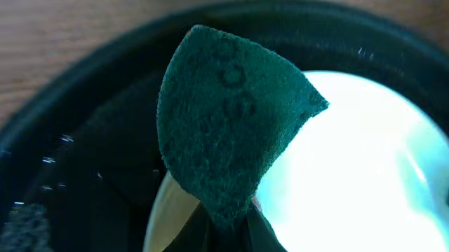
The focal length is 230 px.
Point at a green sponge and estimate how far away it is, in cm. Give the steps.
Location: (239, 101)
Opposite edges: (176, 179), (271, 51)
Size in the image = √((271 - 176)² + (179 - 51)²) = 159 px
True size ≈ 5.3 cm
Depth = focal length · true size / size in the image = 230 · 5.3 / 159 = 7.7 cm
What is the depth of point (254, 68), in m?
0.075
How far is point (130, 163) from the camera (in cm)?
11.9
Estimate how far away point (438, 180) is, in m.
0.140
